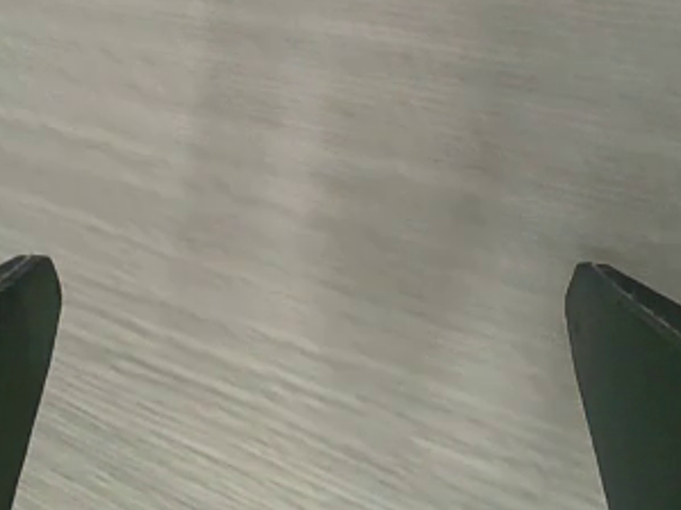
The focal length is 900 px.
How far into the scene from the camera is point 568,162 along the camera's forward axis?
0.19m

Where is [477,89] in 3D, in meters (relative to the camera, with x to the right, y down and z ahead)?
(0.030, -0.037, 0.197)

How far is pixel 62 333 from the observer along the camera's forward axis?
0.27m

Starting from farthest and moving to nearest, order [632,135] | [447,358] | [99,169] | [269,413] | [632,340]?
1. [99,169]
2. [269,413]
3. [447,358]
4. [632,135]
5. [632,340]

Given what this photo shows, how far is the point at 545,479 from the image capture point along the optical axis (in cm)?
20.0

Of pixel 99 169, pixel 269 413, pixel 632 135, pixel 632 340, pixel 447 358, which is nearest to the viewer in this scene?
pixel 632 340

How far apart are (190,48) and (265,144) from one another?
0.115 feet

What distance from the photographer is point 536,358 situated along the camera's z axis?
197 millimetres

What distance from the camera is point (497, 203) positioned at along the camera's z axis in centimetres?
19.8

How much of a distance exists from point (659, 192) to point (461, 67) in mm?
51

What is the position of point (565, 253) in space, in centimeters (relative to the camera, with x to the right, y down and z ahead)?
(4.8, -0.1, 19.2)

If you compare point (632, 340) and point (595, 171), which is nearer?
point (632, 340)

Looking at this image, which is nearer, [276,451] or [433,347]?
[433,347]

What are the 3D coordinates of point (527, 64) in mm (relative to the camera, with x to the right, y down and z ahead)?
(40, -41, 191)

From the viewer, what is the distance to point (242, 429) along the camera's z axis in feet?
0.78

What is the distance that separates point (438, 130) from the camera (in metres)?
0.20

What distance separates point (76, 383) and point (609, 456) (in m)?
0.18

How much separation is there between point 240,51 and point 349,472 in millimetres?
109

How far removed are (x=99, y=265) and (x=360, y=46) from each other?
0.10 meters

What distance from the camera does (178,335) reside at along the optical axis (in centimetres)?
24.6

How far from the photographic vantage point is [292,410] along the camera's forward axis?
23.0cm

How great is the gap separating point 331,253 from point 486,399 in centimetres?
5.0
